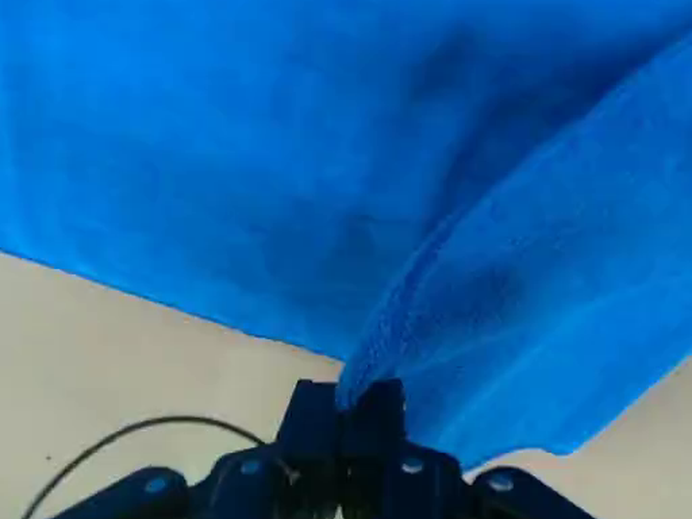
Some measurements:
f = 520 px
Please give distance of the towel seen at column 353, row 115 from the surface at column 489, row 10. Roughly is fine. 8 centimeters.
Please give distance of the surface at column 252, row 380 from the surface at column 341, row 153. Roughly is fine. 19 centimeters.
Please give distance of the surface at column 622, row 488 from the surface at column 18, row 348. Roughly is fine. 46 centimeters.
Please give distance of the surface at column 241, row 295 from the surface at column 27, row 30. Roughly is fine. 18 centimeters.
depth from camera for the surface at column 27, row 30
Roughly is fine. 26 centimeters.
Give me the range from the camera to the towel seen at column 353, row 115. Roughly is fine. 25 centimeters.
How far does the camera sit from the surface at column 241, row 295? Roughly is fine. 33 centimeters.
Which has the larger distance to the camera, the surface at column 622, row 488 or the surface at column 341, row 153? The surface at column 622, row 488.
